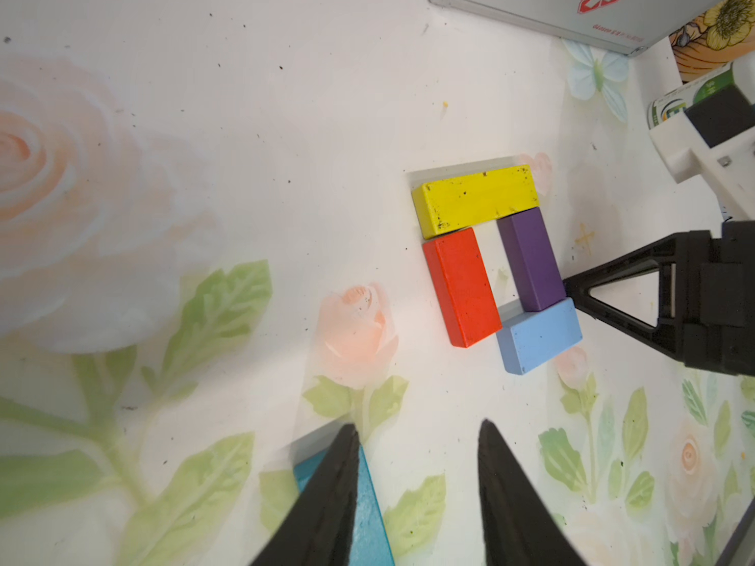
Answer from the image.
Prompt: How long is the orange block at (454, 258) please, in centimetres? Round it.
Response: Roughly 6cm at its longest.

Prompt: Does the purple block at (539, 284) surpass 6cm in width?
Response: Nope

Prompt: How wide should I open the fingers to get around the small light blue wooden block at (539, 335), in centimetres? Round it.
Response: About 3cm.

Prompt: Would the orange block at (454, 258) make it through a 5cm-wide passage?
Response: Yep

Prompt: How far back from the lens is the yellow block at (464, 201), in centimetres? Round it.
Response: Approximately 21cm.

